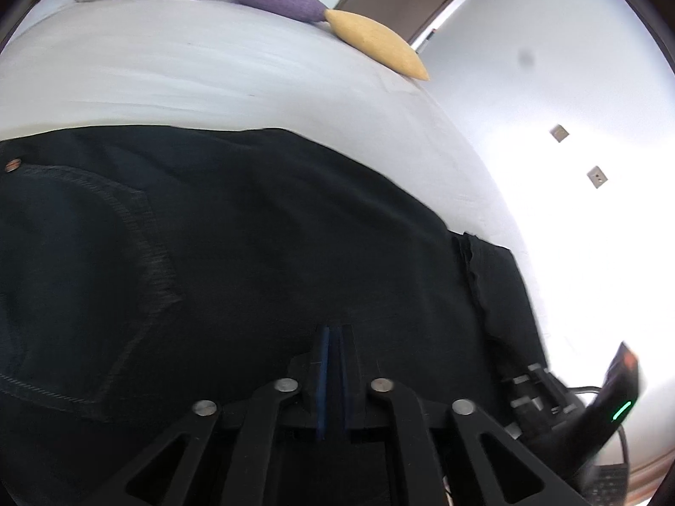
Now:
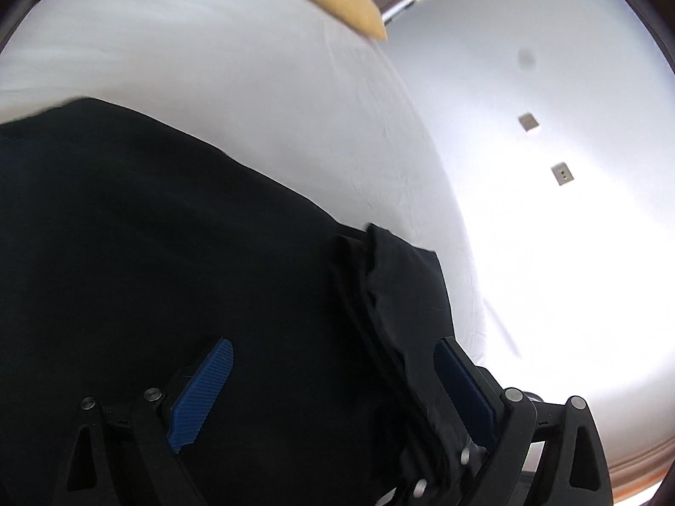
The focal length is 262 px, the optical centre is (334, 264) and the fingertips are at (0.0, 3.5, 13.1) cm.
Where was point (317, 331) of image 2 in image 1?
[454, 295]
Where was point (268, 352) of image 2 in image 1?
[432, 305]
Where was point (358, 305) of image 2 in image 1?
[466, 279]
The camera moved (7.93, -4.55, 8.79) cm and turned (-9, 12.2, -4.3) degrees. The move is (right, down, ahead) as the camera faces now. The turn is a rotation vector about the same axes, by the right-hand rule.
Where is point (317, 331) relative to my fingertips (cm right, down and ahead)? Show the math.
Same point in image 1: (454, 295)
Lens distortion: too large to triangulate
Estimated depth: about 16.2 cm
Right of the camera: about -1.1 cm
Down from the camera: about 4.3 cm
From the fingertips = (right, down, depth) - fingertips = (-1.1, 4.3, 16.2) - (0.0, 3.5, 13.1) = (-1.1, 0.8, 3.1) cm
If I closed now, would that point be between the fingertips? no
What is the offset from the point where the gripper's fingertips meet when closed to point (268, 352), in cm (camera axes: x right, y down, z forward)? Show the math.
Same point in image 1: (432, 305)
Lens distortion: too large to triangulate
Estimated depth: about 13.6 cm
Right of the camera: about -3.7 cm
Down from the camera: about 4.9 cm
From the fingertips = (right, down, depth) - fingertips = (-3.7, 4.9, 13.6) - (0.0, 3.5, 13.1) = (-3.7, 1.4, 0.5) cm
If I closed now, would that point be between the fingertips? maybe
